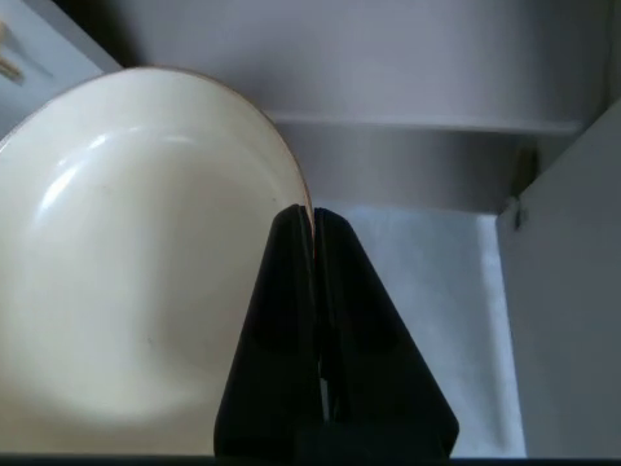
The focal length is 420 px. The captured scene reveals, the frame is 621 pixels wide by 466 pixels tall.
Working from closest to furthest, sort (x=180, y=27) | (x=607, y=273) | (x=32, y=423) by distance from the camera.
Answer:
(x=32, y=423) → (x=607, y=273) → (x=180, y=27)

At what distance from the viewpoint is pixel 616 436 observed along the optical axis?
0.349 metres

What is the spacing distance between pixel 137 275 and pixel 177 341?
0.097ft

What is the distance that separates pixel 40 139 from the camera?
153 millimetres

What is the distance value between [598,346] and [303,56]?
0.374 metres

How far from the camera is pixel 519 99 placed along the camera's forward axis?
385 millimetres

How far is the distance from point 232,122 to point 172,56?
1.241 feet

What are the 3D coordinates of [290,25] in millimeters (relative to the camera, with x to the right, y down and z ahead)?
(-22, -220, 447)

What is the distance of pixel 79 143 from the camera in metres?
0.159

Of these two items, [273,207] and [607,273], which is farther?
[607,273]

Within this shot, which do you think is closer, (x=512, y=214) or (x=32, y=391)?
(x=32, y=391)

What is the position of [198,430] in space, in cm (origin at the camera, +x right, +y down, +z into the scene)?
(-3.8, 6.6, 14.0)

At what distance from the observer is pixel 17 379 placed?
0.475 feet

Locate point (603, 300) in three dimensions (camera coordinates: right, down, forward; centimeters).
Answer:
(23.0, 5.3, 35.1)

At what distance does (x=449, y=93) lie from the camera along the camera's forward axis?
1.312 ft

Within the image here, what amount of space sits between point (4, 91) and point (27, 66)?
7.4 cm

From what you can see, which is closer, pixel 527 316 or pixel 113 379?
pixel 113 379

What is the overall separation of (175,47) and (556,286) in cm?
47.6

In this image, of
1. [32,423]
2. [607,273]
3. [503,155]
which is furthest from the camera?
[503,155]

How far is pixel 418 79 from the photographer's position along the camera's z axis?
409mm

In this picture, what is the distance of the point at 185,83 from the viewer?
0.470ft

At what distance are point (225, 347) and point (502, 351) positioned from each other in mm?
677

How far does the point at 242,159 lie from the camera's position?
150 millimetres
